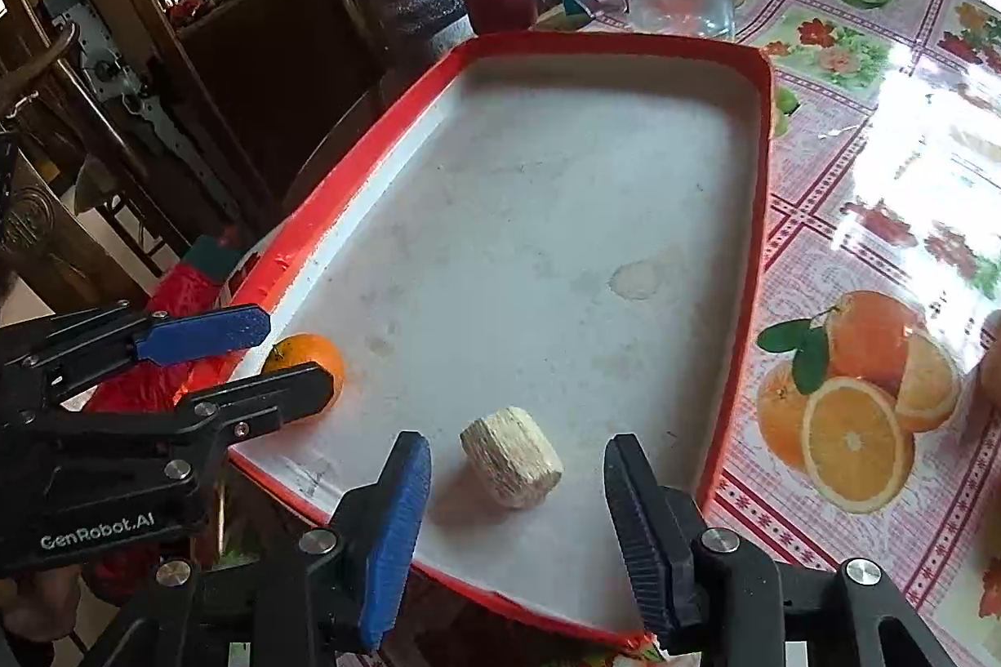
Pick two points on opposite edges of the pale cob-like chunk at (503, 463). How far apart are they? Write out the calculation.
Physical span ≈ 2.3 cm
Endpoints: (480, 479), (546, 436)
Apparent span = √((546 - 480)² + (479 - 436)²) = 79 px
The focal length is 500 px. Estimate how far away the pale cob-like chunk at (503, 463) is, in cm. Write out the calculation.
Distance from the camera = focal length × physical span / apparent span = 500 × 2.3 / 79 = 14.6 cm
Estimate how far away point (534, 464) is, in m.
0.14
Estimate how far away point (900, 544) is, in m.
0.11
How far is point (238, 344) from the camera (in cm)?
19.0
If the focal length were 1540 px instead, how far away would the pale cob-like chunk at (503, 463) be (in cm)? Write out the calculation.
Distance from the camera = focal length × physical span / apparent span = 1540 × 2.3 / 79 = 44.8 cm
